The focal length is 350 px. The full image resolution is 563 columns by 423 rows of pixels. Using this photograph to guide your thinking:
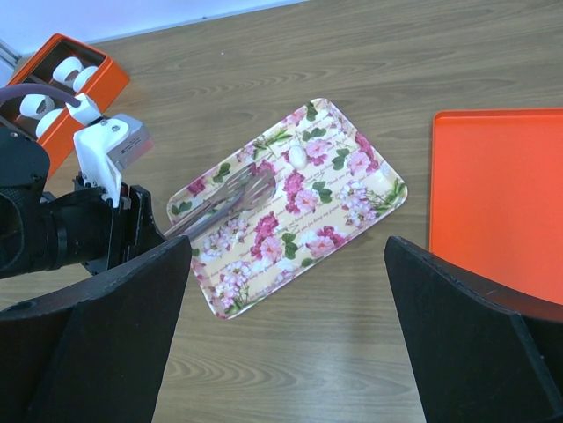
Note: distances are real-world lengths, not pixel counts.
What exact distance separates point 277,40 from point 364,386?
0.558m

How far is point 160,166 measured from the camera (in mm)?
576

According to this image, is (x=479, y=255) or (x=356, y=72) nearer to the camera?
(x=479, y=255)

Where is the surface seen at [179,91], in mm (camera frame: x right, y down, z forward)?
(-196, -226, 630)

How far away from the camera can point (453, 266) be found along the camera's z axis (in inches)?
4.17

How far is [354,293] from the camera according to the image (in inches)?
16.44

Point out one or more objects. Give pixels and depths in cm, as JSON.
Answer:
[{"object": "orange lid", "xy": [497, 203], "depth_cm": 40.8}]

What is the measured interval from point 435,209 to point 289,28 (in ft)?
1.364

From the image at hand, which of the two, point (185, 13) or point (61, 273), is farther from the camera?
point (185, 13)

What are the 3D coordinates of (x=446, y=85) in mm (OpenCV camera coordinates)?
(229, -184, 485)

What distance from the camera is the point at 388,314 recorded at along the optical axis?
0.399m

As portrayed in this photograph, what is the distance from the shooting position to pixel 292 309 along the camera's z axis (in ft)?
1.414

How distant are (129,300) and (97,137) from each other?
22.9 centimetres

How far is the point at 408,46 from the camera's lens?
528 millimetres

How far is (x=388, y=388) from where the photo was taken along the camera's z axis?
1.223 feet

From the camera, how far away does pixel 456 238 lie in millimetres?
405

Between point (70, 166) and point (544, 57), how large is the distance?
2.560ft

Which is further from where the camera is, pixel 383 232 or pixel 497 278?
pixel 383 232
